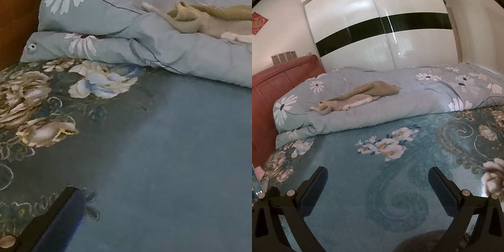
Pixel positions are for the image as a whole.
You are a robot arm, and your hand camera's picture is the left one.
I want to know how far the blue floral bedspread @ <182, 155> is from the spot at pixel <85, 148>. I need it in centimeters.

16.1cm

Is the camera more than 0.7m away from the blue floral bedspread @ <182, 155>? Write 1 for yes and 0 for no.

0

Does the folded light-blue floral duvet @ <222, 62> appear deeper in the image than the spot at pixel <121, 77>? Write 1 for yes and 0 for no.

0

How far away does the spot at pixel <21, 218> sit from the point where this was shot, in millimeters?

317mm

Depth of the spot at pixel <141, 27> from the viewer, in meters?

0.552m

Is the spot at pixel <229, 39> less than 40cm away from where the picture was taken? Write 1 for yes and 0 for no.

0

